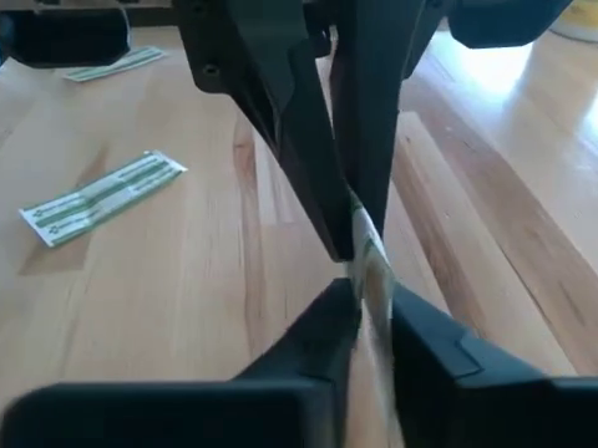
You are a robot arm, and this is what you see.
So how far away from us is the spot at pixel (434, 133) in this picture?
~30.0 centimetres

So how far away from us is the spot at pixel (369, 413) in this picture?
~15.8 centimetres

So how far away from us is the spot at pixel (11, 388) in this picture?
~17.3 centimetres

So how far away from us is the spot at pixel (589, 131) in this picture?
~29.9 centimetres

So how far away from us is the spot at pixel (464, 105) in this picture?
~33.0 centimetres

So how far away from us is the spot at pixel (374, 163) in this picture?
~9.7 centimetres

